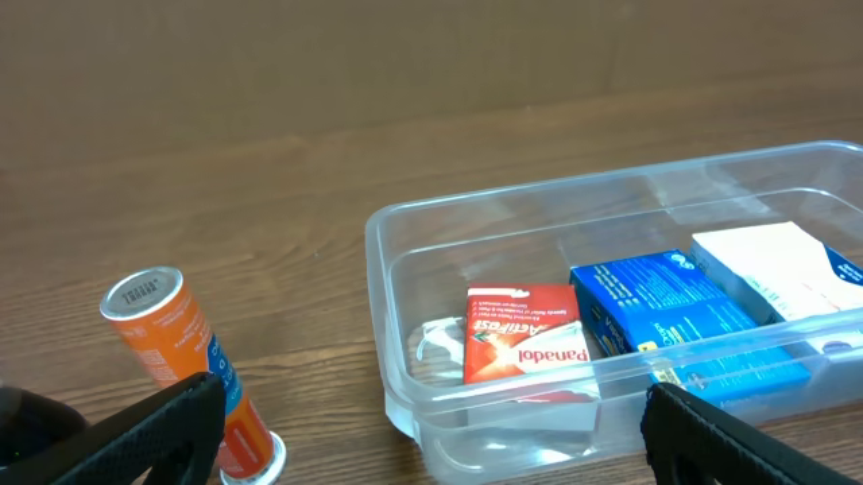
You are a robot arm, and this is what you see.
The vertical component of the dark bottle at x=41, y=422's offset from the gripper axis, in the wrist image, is 8.2 cm down.
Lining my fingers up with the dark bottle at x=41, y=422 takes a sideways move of 17.2 cm to the left.
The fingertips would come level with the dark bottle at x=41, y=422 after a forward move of 6.5 cm.
